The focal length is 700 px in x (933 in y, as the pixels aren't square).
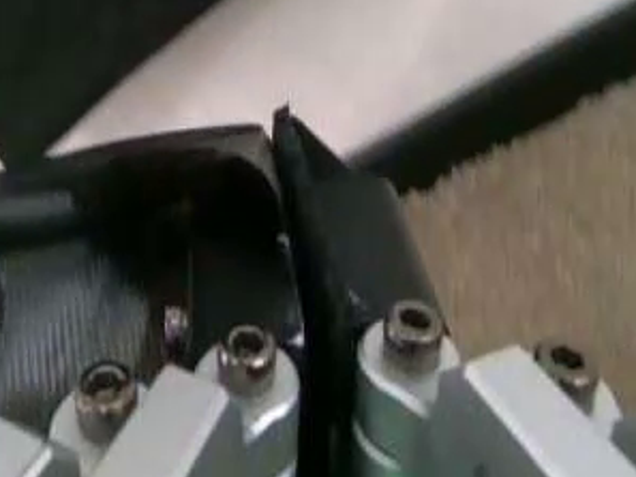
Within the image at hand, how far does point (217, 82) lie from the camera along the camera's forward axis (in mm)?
464

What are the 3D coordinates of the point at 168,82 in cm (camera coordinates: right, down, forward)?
(-10.2, -7.9, 45.6)

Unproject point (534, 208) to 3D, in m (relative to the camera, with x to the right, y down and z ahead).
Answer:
(0.144, -0.017, 0.502)

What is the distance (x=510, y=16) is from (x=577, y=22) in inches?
1.80

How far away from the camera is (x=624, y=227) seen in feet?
1.55

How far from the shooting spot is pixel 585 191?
49.2cm

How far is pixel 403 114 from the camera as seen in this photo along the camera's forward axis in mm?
506

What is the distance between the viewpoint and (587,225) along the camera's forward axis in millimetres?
482

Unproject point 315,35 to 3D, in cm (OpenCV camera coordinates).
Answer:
(-0.3, -10.0, 45.4)

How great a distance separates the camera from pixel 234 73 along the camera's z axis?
0.46 metres

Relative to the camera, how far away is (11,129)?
0.39m

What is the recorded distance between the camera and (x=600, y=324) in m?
0.45

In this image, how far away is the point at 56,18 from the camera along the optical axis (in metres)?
0.36
